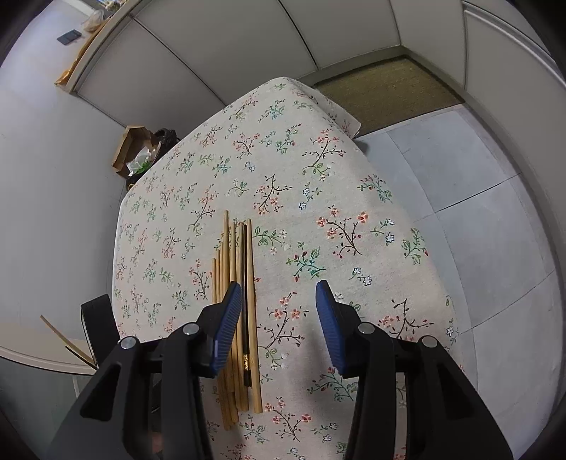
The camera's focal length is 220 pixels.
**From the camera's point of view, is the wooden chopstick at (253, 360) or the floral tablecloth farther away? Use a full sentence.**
Given the floral tablecloth and the wooden chopstick at (253, 360), the farther one from the lens is the floral tablecloth.

